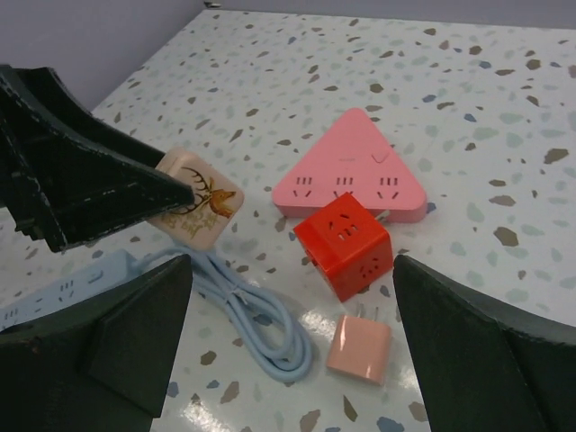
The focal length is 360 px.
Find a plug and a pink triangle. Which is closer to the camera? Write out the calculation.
Plug: pixel (358, 353), depth ≈ 26.2 cm
Pink triangle: pixel (353, 159), depth ≈ 34.8 cm
Comparison: 26.2 < 34.8
Closer: plug
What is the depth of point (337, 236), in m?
0.283
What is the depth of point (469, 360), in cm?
8.4
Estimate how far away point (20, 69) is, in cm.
23.3
